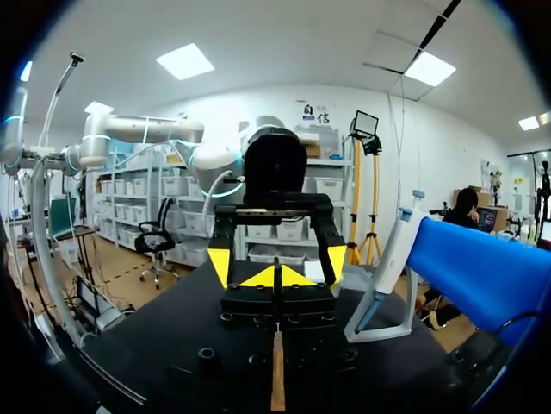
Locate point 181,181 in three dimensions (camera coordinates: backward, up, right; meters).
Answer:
(-1.962, 0.240, -1.179)

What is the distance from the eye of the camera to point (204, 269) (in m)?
0.602

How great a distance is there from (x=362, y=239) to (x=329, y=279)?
2.334 meters

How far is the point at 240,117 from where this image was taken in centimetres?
238.2

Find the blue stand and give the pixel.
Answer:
[479,275]

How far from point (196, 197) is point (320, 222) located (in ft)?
6.629

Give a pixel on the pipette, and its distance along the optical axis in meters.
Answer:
(386, 259), 0.202 meters

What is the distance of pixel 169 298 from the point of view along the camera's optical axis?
1.237 feet

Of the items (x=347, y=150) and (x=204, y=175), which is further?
(x=347, y=150)

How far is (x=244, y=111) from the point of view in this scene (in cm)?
237.4

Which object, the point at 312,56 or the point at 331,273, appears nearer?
the point at 331,273

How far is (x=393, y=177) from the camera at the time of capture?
7.045 feet

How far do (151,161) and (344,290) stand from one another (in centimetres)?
263.7

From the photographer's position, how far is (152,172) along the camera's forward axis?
2.119 m

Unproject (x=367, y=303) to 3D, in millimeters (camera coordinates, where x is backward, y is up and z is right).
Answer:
(-262, -183, 159)

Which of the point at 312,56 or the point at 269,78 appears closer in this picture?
the point at 312,56

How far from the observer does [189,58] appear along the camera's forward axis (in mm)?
1461

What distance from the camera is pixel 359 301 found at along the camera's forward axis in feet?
1.355

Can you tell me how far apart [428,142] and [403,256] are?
3.046 metres
